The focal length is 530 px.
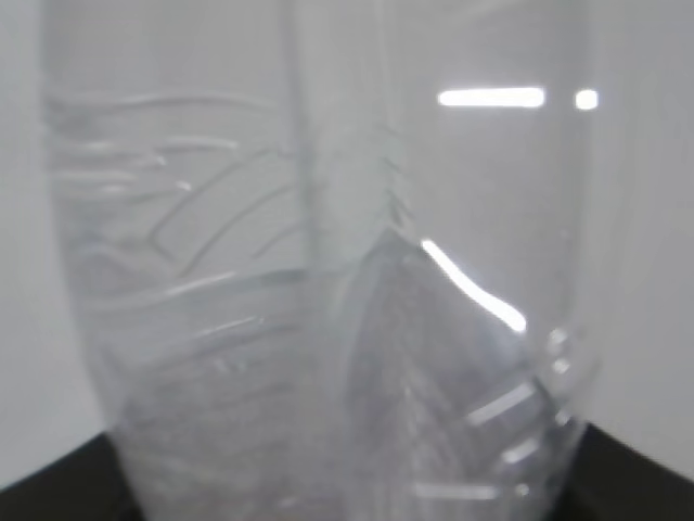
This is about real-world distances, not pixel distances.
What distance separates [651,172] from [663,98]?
45 millimetres

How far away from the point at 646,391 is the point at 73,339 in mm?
359

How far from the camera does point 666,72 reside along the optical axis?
316 millimetres

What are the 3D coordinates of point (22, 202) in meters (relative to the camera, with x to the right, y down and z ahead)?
(-0.198, -0.023, 0.325)

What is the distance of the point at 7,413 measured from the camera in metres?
0.306

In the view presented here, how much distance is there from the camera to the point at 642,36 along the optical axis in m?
0.326

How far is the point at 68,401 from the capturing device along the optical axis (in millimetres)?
358

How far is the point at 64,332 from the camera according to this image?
1.171ft

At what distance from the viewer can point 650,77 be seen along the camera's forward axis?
0.321 meters

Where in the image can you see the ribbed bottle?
(324, 272)

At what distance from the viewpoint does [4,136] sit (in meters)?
0.313

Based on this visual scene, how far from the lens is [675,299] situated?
0.976ft

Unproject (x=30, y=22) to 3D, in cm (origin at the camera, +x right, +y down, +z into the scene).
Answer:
(-20.0, -13.7, 33.6)

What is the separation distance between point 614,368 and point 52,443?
0.346m

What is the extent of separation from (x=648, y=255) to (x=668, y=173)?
0.160 ft
